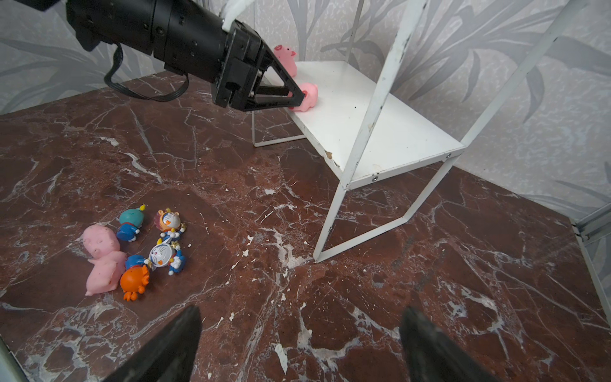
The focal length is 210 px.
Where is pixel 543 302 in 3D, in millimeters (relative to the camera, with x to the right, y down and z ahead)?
(390, 163, 340)

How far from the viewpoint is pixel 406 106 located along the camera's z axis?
1.139 ft

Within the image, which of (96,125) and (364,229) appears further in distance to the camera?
(96,125)

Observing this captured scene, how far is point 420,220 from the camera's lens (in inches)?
16.42

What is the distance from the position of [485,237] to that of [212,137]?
59.4cm

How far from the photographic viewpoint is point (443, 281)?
0.339 meters

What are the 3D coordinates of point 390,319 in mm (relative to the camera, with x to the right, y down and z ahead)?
(127, 161, 293)

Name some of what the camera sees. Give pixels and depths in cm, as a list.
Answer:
- floor (363, 298): 30.5 cm

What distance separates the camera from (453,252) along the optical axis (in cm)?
37.8

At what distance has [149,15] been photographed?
17.2 cm

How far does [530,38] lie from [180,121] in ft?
2.431

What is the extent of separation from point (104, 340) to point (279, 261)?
0.699 feet

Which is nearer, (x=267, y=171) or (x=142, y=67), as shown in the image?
(x=267, y=171)

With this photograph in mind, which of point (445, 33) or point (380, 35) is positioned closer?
point (445, 33)

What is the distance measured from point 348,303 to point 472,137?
0.868 feet

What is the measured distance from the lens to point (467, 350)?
281 mm

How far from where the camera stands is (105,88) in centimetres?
56.5

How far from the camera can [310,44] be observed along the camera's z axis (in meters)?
0.629
